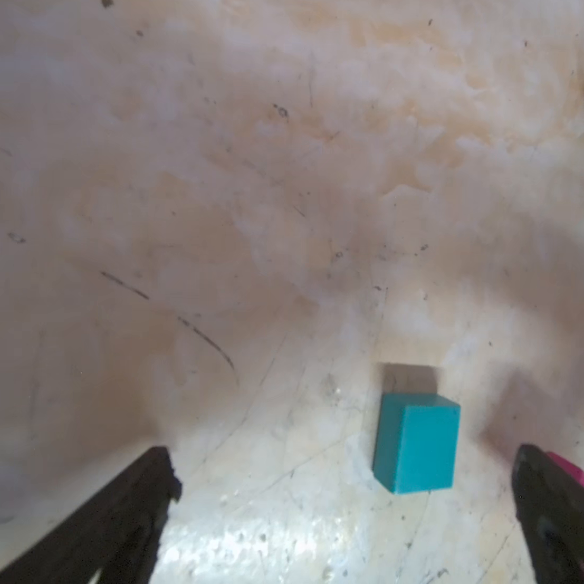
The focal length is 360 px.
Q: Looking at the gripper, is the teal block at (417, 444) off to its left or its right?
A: Right, no doubt.
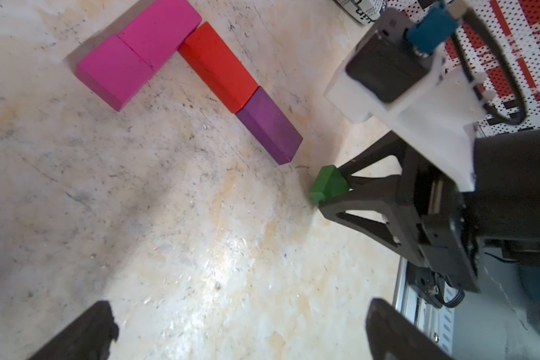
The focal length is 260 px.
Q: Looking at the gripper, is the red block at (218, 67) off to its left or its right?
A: Left, no doubt.
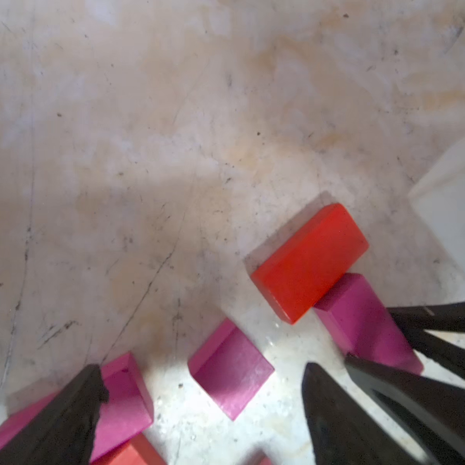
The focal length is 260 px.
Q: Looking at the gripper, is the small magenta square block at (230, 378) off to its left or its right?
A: Right, no doubt.
